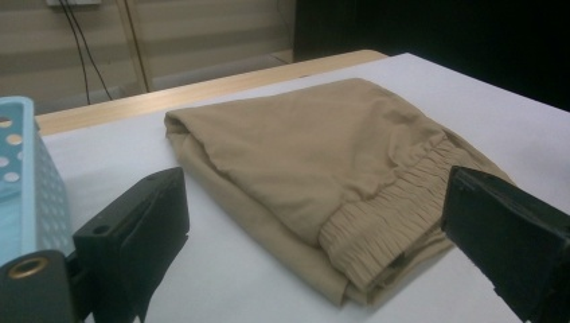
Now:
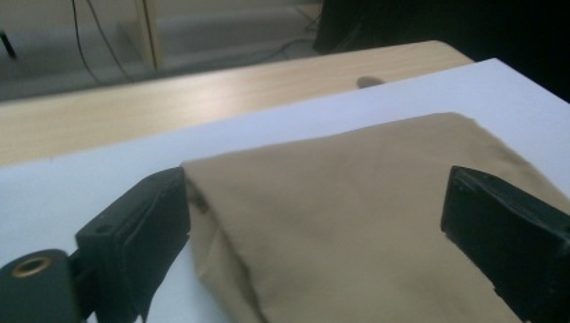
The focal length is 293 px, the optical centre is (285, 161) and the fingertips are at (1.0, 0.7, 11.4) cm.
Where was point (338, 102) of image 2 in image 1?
[279, 86]
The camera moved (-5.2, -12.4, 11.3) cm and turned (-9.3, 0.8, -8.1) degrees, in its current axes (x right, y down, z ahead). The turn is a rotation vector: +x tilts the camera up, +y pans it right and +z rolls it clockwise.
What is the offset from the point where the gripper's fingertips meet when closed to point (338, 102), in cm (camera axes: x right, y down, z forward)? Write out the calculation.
Match in image 1: (279, 86)
Lens distortion: small
Corrected for the turn = (279, 86) rotated by (9.3, -0.8, 8.1) degrees = (289, 32)
Parallax in y = 32 - 102 = -70 px
Pixels from centre = 32 - 161 = -129 px
Depth = (focal length * move down - pixels from centre * move ahead) / parallax = (293 * (-12.4) - (-129) * 11.3) / (-70) = (-3633.2 - (-1457.7)) / (-70) = -2175.5 / (-70) = 31.1 cm
Right of the camera = (x - centre x) * depth / focal length = (338 - 285) * 31.1 / 293 = 5.6 cm
Down from the camera = (y - centre y) * depth / focal length = (102 - 161) * 31.1 / 293 = -6.3 cm
From the fingertips = (right, down, depth) - fingertips = (5.6, -6.3, 31.1) - (1.0, 0.7, 11.4) = (4.6, -7.0, 19.7) cm
Between the fingers? no
